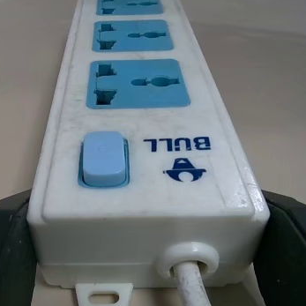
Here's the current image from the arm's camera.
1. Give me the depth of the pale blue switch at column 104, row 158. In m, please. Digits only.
0.087
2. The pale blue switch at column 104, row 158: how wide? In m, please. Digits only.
0.012
